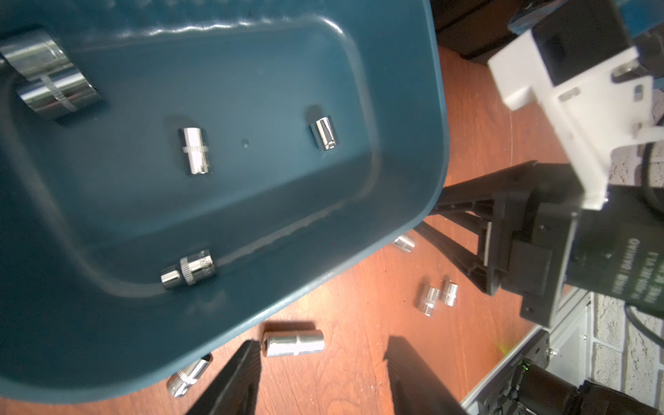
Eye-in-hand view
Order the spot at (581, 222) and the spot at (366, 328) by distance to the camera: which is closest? the spot at (581, 222)
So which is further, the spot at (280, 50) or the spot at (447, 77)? the spot at (447, 77)
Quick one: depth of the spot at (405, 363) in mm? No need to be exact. 76 mm
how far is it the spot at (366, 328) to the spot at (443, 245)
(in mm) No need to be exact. 113 mm
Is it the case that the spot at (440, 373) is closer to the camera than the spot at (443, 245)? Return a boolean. false
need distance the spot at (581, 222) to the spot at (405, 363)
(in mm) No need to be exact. 125 mm
